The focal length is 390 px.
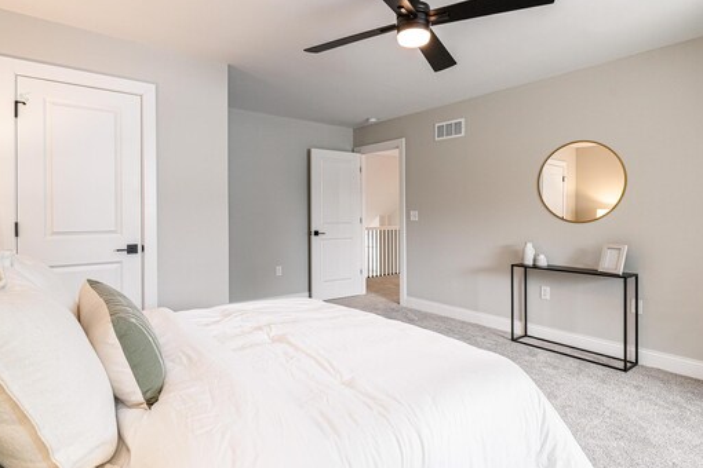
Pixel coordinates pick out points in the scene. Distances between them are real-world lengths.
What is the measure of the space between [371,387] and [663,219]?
9.93 ft

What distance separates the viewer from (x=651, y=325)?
309cm

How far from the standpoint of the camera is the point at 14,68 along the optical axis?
7.85ft

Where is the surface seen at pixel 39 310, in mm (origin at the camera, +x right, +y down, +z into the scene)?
(-711, 172, 890)

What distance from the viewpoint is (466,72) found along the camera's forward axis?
3377mm

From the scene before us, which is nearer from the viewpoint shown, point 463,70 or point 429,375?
point 429,375

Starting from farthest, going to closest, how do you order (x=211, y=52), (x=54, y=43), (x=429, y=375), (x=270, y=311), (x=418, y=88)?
1. (x=418, y=88)
2. (x=211, y=52)
3. (x=54, y=43)
4. (x=270, y=311)
5. (x=429, y=375)

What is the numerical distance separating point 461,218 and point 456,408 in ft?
11.3

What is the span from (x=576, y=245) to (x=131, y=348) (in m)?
3.58

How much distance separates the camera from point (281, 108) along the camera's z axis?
4582 millimetres

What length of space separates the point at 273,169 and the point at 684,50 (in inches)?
165

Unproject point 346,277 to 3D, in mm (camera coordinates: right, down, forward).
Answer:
(-69, 614, 5626)

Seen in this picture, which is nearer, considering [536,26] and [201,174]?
[536,26]

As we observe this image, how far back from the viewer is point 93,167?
106 inches

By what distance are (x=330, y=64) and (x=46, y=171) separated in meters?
2.22

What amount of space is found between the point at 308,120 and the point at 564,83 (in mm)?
3106

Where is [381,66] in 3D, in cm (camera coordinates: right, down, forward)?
(26, -146, 326)

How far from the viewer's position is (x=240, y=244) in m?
4.82

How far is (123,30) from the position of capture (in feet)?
8.54

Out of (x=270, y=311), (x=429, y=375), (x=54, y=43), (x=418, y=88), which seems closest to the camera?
(x=429, y=375)

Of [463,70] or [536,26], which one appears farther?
[463,70]

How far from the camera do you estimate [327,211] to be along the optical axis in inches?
212

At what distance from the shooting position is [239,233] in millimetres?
4809
